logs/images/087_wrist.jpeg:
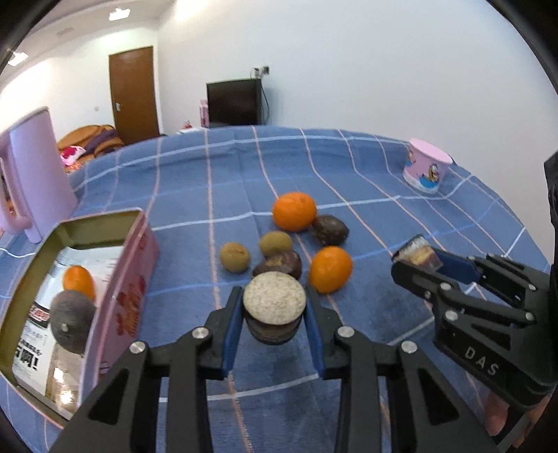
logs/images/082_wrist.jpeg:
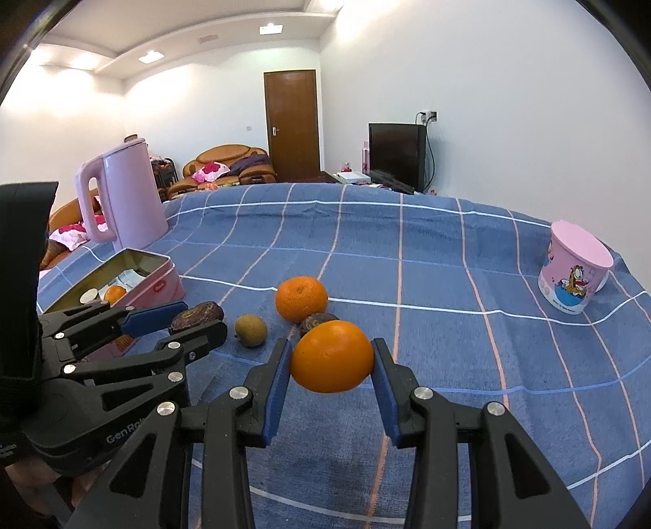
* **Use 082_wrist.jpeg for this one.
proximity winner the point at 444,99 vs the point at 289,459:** the point at 289,459
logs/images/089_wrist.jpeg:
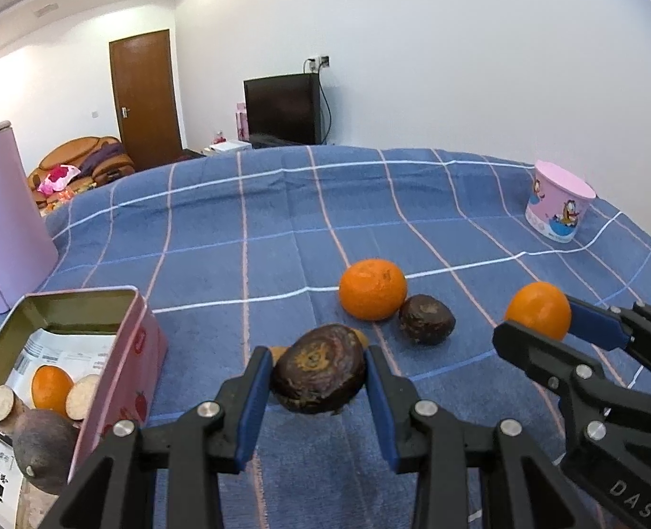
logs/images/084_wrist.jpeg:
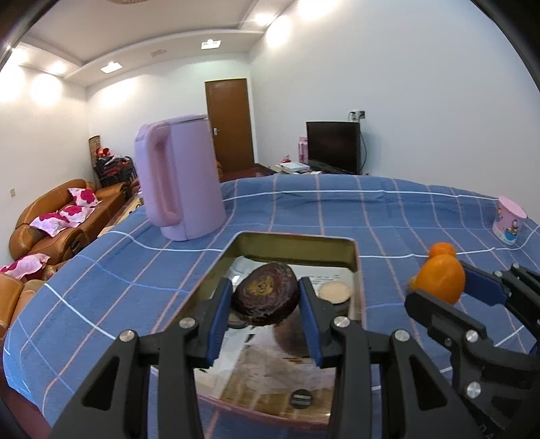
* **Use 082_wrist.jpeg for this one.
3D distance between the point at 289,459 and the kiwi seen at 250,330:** 10.4cm
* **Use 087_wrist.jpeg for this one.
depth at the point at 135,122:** 294.6cm
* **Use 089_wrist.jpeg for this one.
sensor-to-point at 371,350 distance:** 11.2cm
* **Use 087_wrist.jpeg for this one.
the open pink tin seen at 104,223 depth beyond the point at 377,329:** 3.6cm
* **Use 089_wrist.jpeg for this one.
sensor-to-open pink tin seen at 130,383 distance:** 12.2cm
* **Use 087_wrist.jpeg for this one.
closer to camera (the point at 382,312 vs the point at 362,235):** the point at 382,312
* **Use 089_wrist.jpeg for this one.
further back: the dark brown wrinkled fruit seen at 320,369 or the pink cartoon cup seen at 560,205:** the pink cartoon cup
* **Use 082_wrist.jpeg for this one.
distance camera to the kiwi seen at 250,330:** 18.9cm
